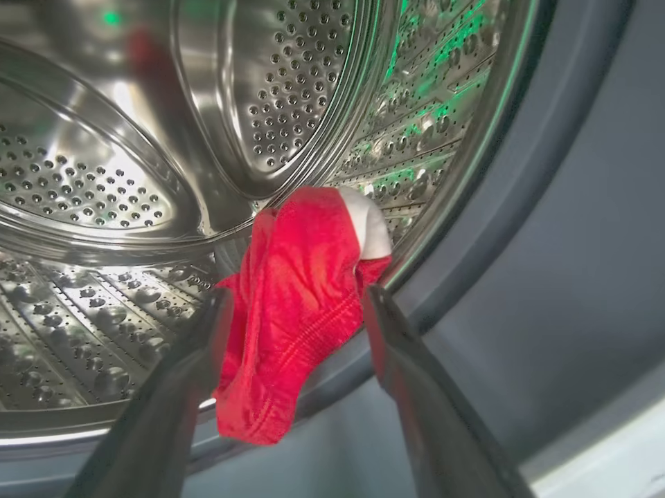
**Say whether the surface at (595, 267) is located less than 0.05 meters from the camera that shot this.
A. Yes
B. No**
B

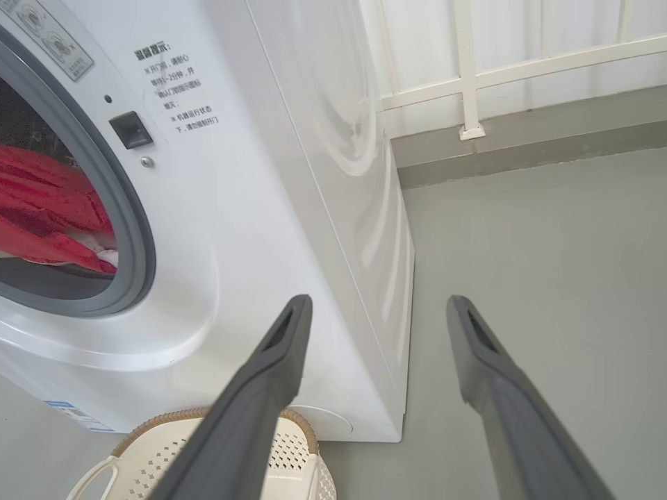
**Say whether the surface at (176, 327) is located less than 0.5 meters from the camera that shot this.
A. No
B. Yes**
B

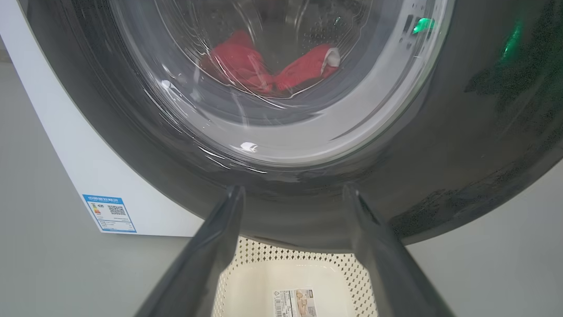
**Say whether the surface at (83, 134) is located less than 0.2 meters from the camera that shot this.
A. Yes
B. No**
B

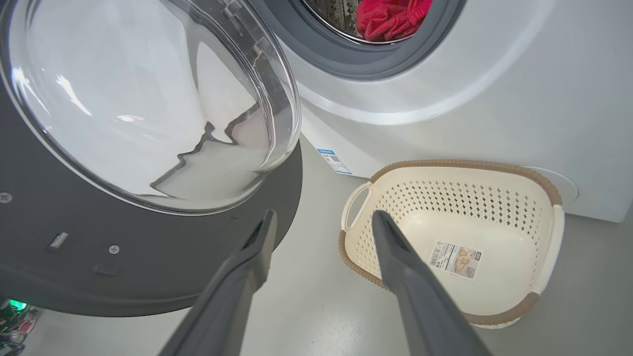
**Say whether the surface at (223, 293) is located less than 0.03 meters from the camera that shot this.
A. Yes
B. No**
B

